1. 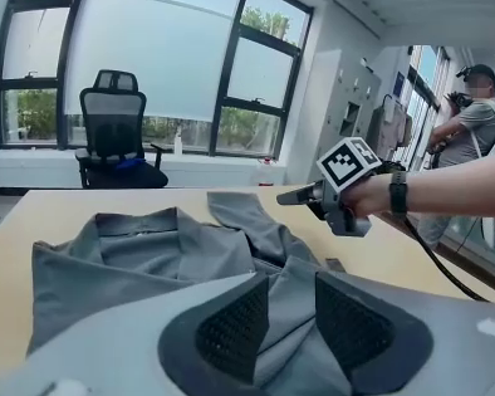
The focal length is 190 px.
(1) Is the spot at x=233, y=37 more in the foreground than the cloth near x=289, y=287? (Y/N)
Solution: N
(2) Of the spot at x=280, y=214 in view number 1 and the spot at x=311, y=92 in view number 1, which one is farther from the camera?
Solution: spot at x=311, y=92 in view number 1
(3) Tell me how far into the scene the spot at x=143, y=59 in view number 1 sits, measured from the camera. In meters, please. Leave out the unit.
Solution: 1.56
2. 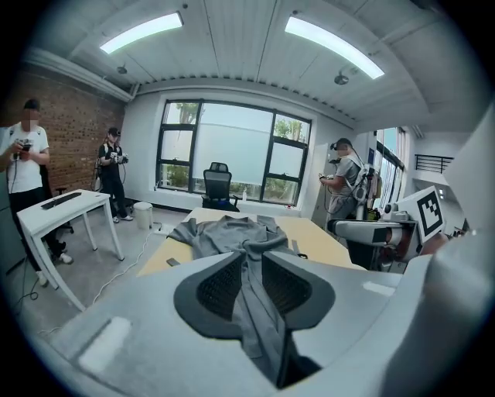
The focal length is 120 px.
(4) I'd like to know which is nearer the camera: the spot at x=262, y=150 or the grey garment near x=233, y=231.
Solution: grey garment near x=233, y=231
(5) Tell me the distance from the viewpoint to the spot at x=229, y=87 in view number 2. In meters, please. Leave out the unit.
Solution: 1.74
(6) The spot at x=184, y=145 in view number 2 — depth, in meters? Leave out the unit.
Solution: 2.31
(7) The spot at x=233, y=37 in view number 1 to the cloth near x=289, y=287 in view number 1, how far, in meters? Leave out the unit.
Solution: 2.34
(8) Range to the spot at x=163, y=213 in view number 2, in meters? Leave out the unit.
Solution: 2.07
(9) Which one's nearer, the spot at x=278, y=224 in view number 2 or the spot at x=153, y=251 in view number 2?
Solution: spot at x=278, y=224 in view number 2
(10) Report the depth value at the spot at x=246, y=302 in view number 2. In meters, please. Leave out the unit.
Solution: 0.26
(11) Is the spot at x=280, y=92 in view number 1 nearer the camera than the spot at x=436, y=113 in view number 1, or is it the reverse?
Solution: spot at x=280, y=92 in view number 1
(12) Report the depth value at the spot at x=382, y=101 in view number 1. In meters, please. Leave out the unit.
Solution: 2.36
